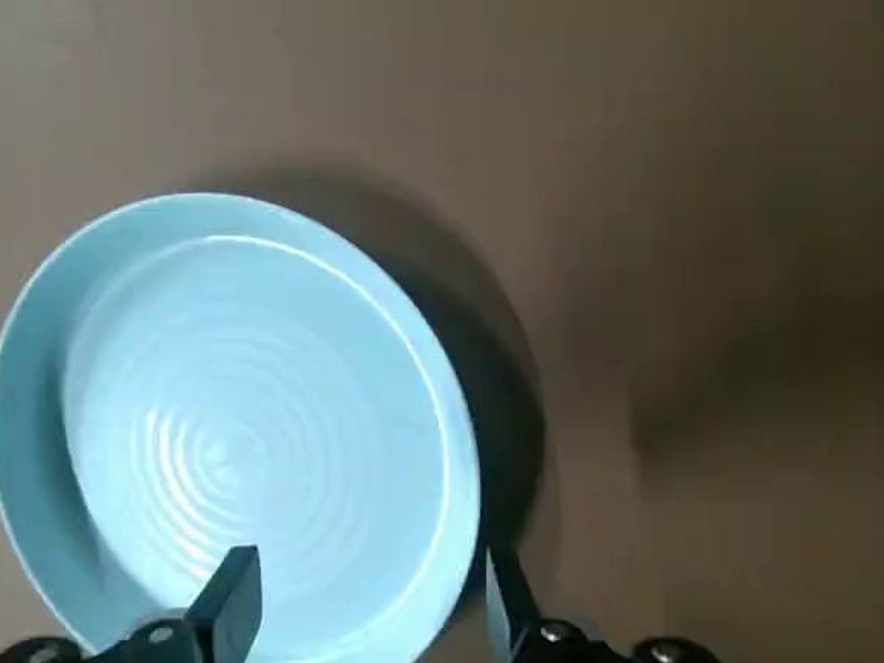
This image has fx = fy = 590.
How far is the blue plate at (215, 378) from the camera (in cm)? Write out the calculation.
Actual span ≈ 17.9 cm
Opposite edges: (0, 338), (469, 565)
Apparent span = sqrt((469 - 0)^2 + (565 - 338)^2) = 521 px
Distance = focal length * actual span / apparent span = 590 * 17.9 / 521 = 20.3 cm
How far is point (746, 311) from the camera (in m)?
0.172
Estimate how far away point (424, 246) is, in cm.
19.0
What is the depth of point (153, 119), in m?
0.205
